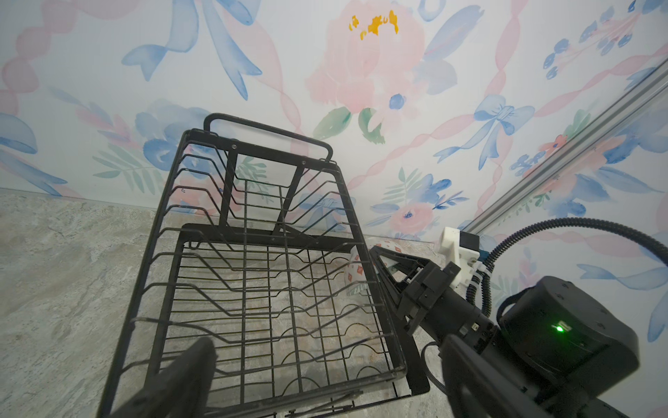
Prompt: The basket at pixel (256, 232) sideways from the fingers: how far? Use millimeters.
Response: 136 left

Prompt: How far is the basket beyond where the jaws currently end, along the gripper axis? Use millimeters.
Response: 331

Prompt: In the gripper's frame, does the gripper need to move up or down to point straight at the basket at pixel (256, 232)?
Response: down

